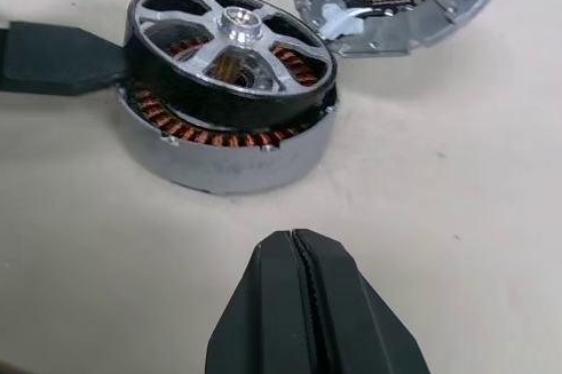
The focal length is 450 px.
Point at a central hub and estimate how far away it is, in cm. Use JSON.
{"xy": [239, 23], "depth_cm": 18.1}
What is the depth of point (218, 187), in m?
0.177
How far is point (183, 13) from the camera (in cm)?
18.7
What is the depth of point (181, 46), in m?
0.182
